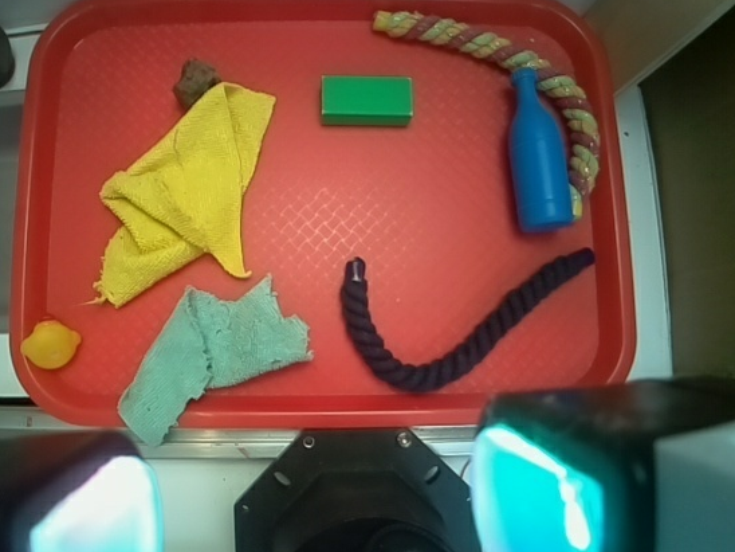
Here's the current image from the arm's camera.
If the yellow cloth at (x=181, y=191) were nudged toward the picture's centre line, which way would it travel, left or right?
=> Right.
From the camera's view, which way should the green block at (x=366, y=98) be slid if it is meant to get closer to the yellow duck sideways: left or right?
=> Left.
If a bug swapped left and right in a detector, which object would it wrongly call the right one, the yellow duck or the blue bottle at (x=538, y=156)?
=> The yellow duck.
Would a person facing the camera need to reach to their left to get the yellow cloth at (x=181, y=191)?
=> No.
